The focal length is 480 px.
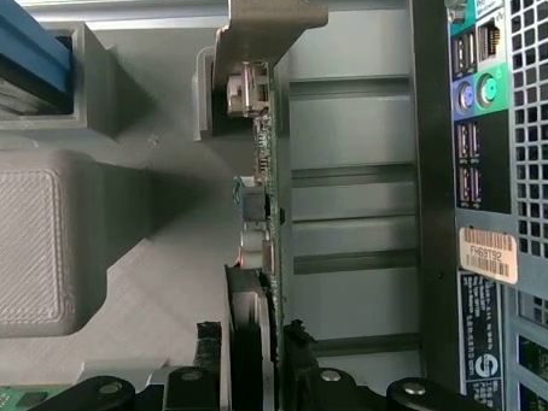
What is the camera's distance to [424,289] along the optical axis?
21.3 cm

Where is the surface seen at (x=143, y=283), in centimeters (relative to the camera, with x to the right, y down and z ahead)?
(-5.8, 3.5, 20.8)

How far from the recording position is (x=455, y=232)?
0.690 feet

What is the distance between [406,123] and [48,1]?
171mm

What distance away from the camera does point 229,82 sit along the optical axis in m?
0.146

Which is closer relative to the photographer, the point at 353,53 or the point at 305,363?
the point at 305,363

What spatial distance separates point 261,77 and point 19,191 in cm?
7.9

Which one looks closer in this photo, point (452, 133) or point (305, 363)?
point (305, 363)

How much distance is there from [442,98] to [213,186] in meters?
0.105

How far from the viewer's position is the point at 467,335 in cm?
21.4

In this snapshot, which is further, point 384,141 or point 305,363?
point 384,141

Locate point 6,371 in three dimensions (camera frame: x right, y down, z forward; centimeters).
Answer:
(-11.8, 7.4, 20.1)

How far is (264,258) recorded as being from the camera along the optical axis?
0.142m

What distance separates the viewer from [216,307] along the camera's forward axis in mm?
213

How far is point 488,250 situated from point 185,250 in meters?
0.122

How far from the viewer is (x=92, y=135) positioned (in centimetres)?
18.8

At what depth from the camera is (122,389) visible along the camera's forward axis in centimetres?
9.5

